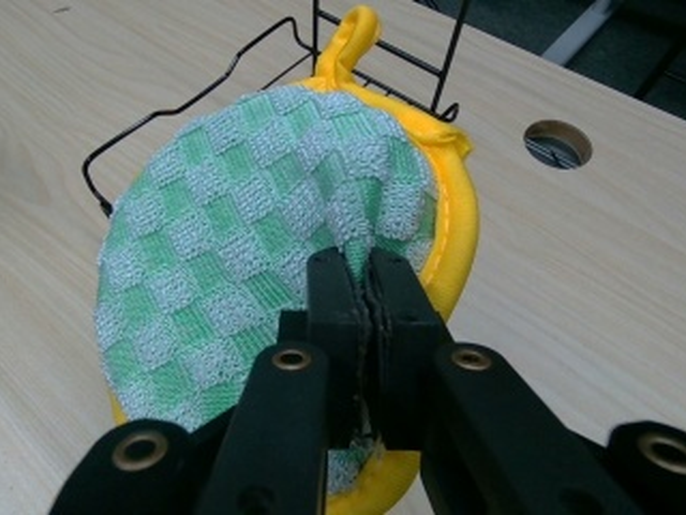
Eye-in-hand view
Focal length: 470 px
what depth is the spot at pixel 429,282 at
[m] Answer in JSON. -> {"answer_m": 0.13}
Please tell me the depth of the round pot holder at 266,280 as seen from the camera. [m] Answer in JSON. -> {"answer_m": 0.12}
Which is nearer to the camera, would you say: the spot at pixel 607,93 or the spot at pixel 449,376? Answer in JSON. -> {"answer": "spot at pixel 449,376"}
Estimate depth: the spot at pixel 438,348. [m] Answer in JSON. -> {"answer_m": 0.08}
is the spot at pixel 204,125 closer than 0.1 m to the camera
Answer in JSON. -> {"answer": false}
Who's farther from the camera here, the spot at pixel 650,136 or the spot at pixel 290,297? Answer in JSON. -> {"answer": "spot at pixel 650,136"}
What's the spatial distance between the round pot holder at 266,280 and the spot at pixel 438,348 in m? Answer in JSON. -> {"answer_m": 0.06}
